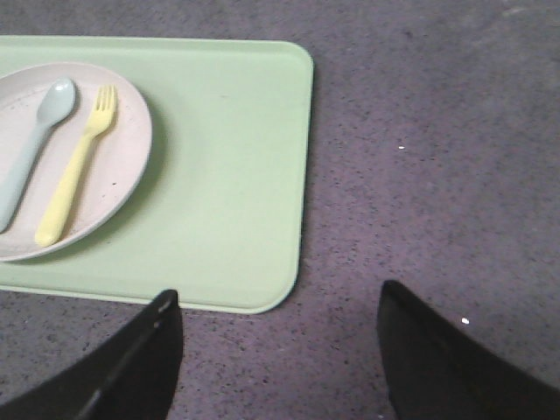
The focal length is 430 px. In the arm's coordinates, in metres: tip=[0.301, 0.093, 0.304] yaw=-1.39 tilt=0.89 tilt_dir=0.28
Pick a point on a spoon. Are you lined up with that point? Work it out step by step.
Spoon: at (57, 105)
Going straight down, the gripper lands at: (324, 397)
Offset right in the image ~ -0.226 m
Offset up in the image ~ 0.246 m
Image right, in the arm's axes = (cos(yaw), sin(yaw)) = (cos(-1.39), sin(-1.39)) = (0.180, -0.984)
Image up, in the arm's axes = (-sin(yaw), cos(yaw)) = (0.984, 0.180)
Move = offset right * image right + offset up * image up = -0.226 * (0.180, -0.984) + 0.246 * (0.984, 0.180) = (0.201, 0.267) m
Target = tip + move = (0.301, 0.093) + (0.201, 0.267) = (0.502, 0.360) m
Length of the move = sqrt(0.201**2 + 0.267**2) = 0.334 m
Lined up (within 0.02 m)? 0.334 >= 0.02, so no
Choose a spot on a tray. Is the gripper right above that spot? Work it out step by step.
Tray: at (206, 227)
Going straight down, the gripper lands at: (324, 397)
Offset right in the image ~ -0.084 m
Offset up in the image ~ 0.122 m
Image right, in the arm's axes = (cos(yaw), sin(yaw)) = (cos(-1.39), sin(-1.39)) = (0.180, -0.984)
Image up, in the arm's axes = (-sin(yaw), cos(yaw)) = (0.984, 0.180)
Move = offset right * image right + offset up * image up = -0.084 * (0.180, -0.984) + 0.122 * (0.984, 0.180) = (0.105, 0.105) m
Target = tip + move = (0.301, 0.093) + (0.105, 0.105) = (0.406, 0.198) m
Length of the move = sqrt(0.105**2 + 0.105**2) = 0.148 m
Lined up (within 0.02 m)? 0.148 >= 0.02, so no
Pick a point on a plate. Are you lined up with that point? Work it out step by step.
Plate: at (121, 152)
Going straight down, the gripper lands at: (324, 397)
Offset right in the image ~ -0.163 m
Offset up in the image ~ 0.194 m
Image right, in the arm's axes = (cos(yaw), sin(yaw)) = (cos(-1.39), sin(-1.39)) = (0.180, -0.984)
Image up, in the arm's axes = (-sin(yaw), cos(yaw)) = (0.984, 0.180)
Move = offset right * image right + offset up * image up = -0.163 * (0.180, -0.984) + 0.194 * (0.984, 0.180) = (0.162, 0.195) m
Target = tip + move = (0.301, 0.093) + (0.162, 0.195) = (0.463, 0.288) m
Length of the move = sqrt(0.162**2 + 0.195**2) = 0.254 m
Lined up (within 0.02 m)? 0.254 >= 0.02, so no
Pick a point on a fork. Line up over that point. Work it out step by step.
Fork: at (53, 222)
Going straight down, the gripper lands at: (324, 397)
Offset right in the image ~ -0.199 m
Offset up in the image ~ 0.124 m
Image right, in the arm's axes = (cos(yaw), sin(yaw)) = (cos(-1.39), sin(-1.39)) = (0.180, -0.984)
Image up, in the arm's axes = (-sin(yaw), cos(yaw)) = (0.984, 0.180)
Move = offset right * image right + offset up * image up = -0.199 * (0.180, -0.984) + 0.124 * (0.984, 0.180) = (0.086, 0.218) m
Target = tip + move = (0.301, 0.093) + (0.086, 0.218) = (0.387, 0.311) m
Length of the move = sqrt(0.086**2 + 0.218**2) = 0.234 m
Lined up before the move (within 0.02 m)? 0.234 >= 0.02, so no
